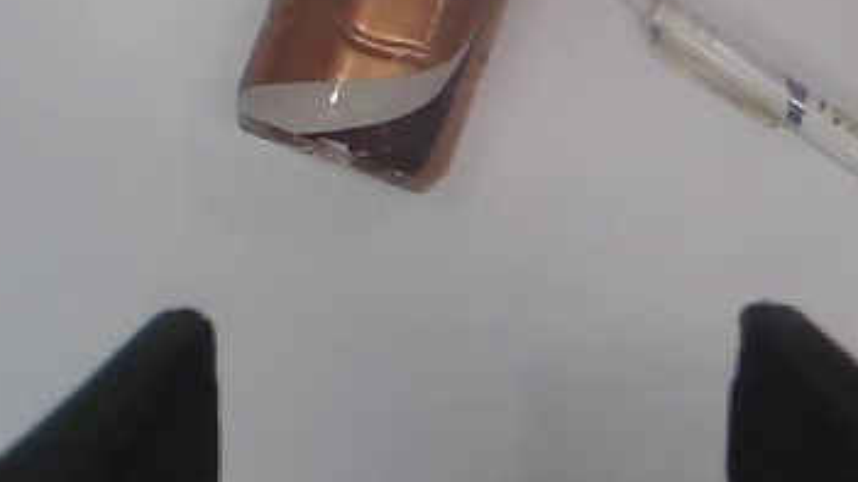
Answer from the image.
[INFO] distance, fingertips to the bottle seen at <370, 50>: 17 cm
